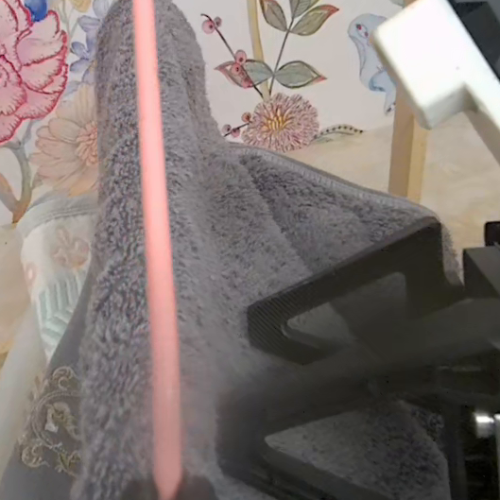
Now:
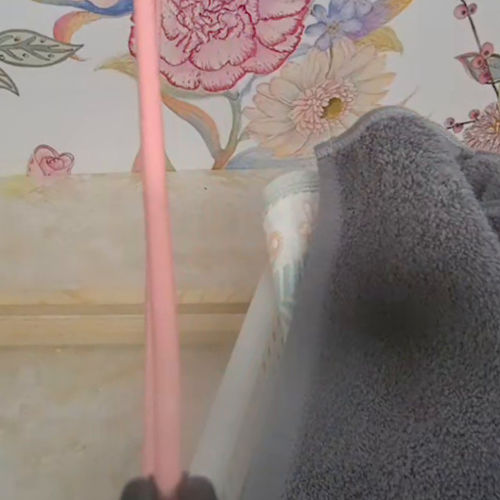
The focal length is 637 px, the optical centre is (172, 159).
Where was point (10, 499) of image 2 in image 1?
out of view
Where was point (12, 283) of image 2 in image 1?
out of view
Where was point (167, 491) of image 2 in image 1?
on the gripper
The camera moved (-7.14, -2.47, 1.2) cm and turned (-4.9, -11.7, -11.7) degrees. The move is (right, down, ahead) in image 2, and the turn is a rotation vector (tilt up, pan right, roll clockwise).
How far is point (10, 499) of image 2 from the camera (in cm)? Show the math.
Same point in image 1: out of view, so can't triangulate
Depth by eye ≈ 37.9 cm
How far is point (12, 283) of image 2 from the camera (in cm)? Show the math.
Same point in image 1: out of view, so can't triangulate
Depth by eye ≈ 52.1 cm
